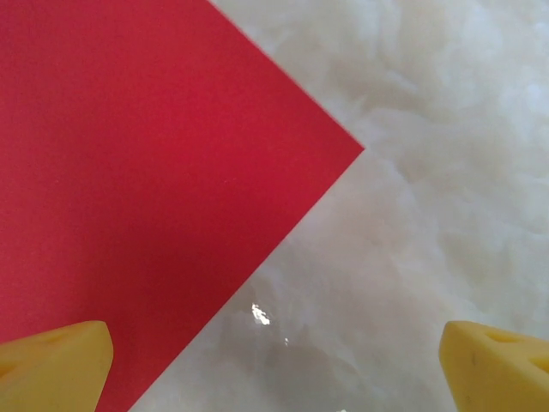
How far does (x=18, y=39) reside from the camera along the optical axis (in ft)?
0.378

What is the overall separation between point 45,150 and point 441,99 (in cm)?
15.4

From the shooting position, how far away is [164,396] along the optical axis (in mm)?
110

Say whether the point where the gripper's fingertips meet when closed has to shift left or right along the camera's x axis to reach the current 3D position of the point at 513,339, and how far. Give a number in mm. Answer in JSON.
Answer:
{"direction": "right", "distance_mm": 54}

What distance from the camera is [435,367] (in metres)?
0.128

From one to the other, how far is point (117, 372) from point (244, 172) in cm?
7.9

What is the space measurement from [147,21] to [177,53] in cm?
1.6

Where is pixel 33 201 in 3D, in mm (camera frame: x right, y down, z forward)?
(-80, -3, 111)

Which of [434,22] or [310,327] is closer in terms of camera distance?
[310,327]

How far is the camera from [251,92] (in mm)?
128

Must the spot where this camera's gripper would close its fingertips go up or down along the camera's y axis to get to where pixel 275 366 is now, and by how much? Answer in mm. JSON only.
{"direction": "down", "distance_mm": 19}

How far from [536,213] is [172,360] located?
15.9 centimetres

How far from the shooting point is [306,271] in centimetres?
12.3

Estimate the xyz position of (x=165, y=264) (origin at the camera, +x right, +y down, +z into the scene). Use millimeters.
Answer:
(-37, 19, 116)

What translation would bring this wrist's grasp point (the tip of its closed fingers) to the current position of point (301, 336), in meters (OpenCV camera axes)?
(0.009, 0.010, 0.027)

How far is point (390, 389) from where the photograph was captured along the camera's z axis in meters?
0.124

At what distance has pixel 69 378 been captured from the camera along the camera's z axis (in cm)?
7.5

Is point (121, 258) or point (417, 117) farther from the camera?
point (417, 117)

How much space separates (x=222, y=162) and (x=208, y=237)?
0.090 ft

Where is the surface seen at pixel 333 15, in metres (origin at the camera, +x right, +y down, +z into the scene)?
(0.024, -0.080, 0.137)

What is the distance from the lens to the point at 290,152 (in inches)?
5.04

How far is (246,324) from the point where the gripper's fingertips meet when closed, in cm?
2.6

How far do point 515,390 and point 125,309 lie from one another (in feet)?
0.353

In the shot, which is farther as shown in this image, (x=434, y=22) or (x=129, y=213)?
(x=434, y=22)

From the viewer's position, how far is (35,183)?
0.111 meters
